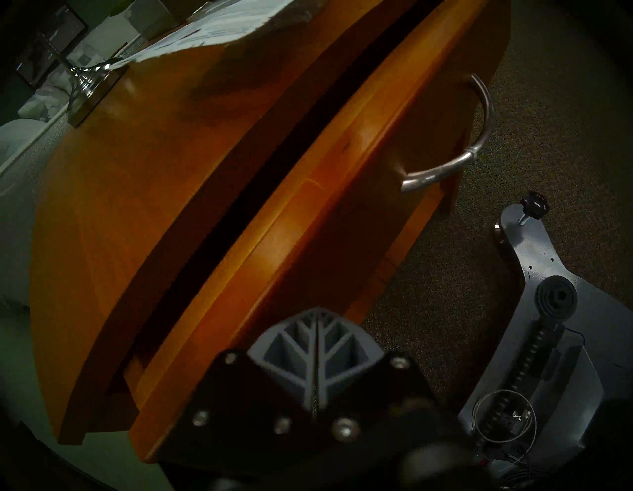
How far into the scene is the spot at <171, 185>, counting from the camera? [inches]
~3.8 inches.
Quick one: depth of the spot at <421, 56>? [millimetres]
~103 millimetres.
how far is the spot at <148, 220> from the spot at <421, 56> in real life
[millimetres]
~148 millimetres.
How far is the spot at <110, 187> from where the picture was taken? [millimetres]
~123 millimetres.
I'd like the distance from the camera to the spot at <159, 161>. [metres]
~0.109 metres.
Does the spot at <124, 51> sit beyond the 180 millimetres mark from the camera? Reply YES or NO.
YES.
